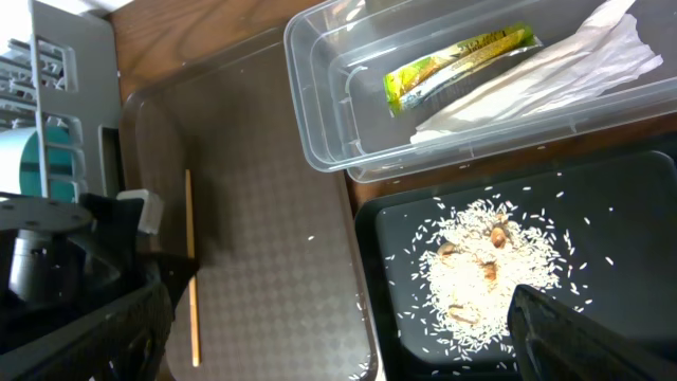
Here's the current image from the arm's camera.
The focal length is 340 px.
Say whether the arm needs to shift left or right to align with the black tray at (621, 179).
(A) left
(B) right
B
how far do the fingers have to go forward to get to the black tray at (621, 179)
(A) 4.3 cm
(B) 2.1 cm
(C) 9.0 cm
(D) 18.6 cm
D
